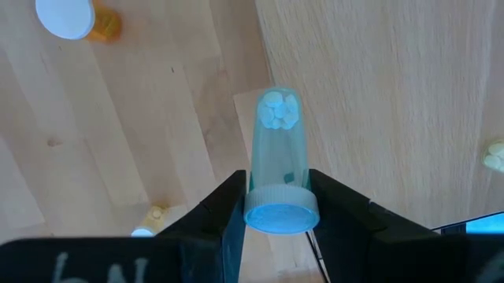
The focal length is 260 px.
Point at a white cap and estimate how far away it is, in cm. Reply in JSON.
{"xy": [65, 15], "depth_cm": 21.9}
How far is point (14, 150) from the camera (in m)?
0.313
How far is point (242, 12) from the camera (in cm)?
28.1
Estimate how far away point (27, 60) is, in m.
0.286
